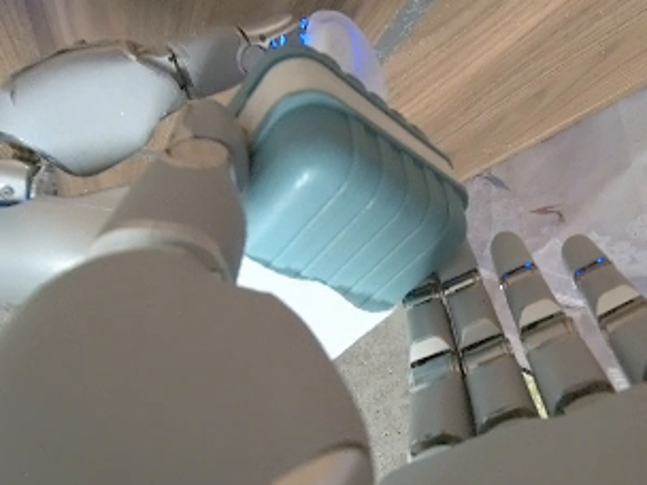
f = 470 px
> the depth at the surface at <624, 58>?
Along the camera's viewing axis, the surface at <624, 58> is 383 mm out.
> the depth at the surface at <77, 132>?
Along the camera's viewing axis, the surface at <77, 132> is 221 mm out.
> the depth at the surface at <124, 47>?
Along the camera's viewing axis, the surface at <124, 47> is 217 mm out.
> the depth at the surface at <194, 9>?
Along the camera's viewing axis, the surface at <194, 9> is 361 mm out.
